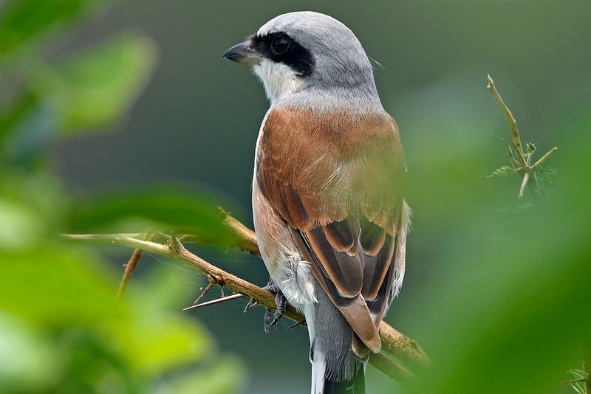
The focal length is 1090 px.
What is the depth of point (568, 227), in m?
0.238
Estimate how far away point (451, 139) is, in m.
0.248
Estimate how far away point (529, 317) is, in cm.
23.9
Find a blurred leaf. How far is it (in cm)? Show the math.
Position in the image: (153, 213)
Edge pixels: (70, 212), (221, 216)
Size in the image = √((221 − 70)² + (216 − 212)²) = 151 px
Real size ≈ 3.6 cm
Depth = focal length × real size / size in the image = 1090 × 3.6 / 151 = 26.0 cm
